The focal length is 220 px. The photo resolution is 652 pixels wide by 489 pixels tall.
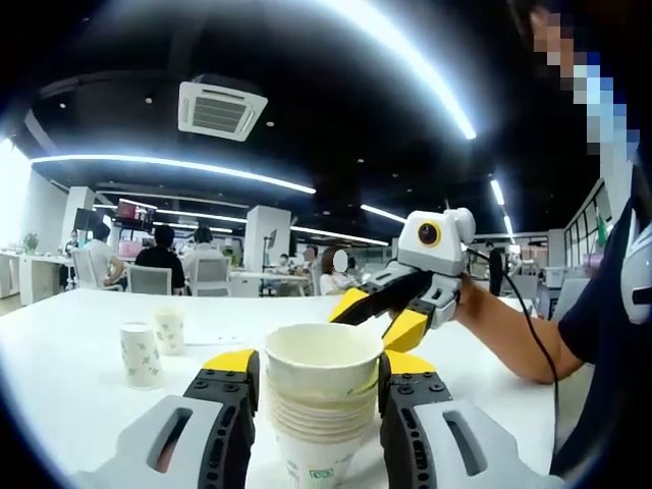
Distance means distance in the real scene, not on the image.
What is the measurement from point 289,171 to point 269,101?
1778mm

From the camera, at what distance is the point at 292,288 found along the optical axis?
3496 mm

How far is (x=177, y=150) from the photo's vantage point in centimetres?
263.4

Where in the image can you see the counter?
(61, 377)

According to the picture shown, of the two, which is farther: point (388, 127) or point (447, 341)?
point (388, 127)

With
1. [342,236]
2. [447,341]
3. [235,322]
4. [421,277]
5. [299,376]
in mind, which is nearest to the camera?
[299,376]

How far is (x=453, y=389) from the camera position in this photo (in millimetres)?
238

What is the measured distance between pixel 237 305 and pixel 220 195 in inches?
198.76

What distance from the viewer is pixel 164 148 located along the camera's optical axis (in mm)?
2480

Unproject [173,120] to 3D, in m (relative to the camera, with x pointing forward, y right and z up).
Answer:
(1.904, -1.974, 1.788)

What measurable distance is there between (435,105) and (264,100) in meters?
1.82

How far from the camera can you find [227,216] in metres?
5.68

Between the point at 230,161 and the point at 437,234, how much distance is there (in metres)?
3.84

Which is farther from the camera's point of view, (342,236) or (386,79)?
(342,236)

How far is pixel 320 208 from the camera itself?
5.42 metres

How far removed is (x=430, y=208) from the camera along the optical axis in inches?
185.07

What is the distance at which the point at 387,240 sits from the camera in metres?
5.44

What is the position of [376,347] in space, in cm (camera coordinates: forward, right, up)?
(10.8, 2.9, -5.0)
